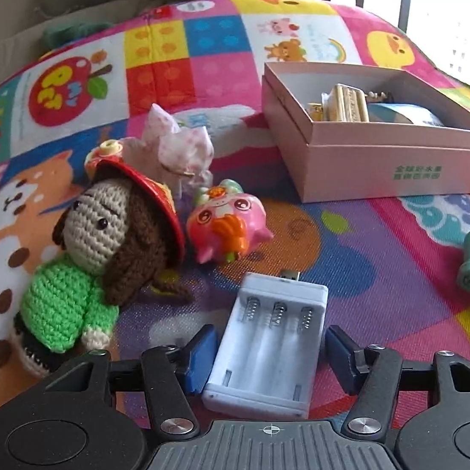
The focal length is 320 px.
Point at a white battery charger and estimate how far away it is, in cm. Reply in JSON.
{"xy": [274, 337], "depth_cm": 14.0}
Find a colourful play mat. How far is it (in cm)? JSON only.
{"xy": [396, 247], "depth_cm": 21.5}
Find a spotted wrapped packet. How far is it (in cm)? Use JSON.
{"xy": [179, 145], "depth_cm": 20.5}
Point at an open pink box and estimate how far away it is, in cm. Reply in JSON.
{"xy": [379, 167], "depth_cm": 22.7}
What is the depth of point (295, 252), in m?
0.210
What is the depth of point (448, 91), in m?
0.475
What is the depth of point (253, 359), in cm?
13.3
